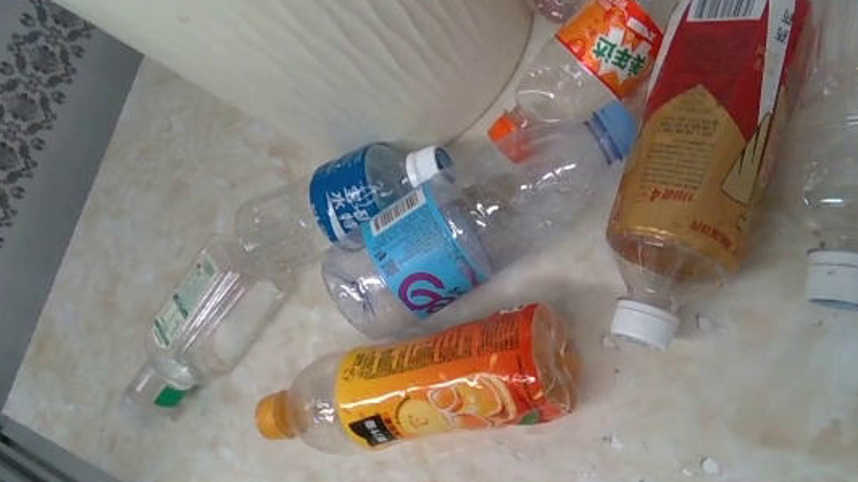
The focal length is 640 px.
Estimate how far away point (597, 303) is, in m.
0.364
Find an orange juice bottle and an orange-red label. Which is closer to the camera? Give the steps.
Orange juice bottle: pixel (499, 371), depth ≈ 31.3 cm
Orange-red label: pixel (613, 37), depth ≈ 34.8 cm
Depths: 31.3 < 34.8
Closer to the camera: orange juice bottle
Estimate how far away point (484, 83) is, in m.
0.425
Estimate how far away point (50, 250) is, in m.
0.739
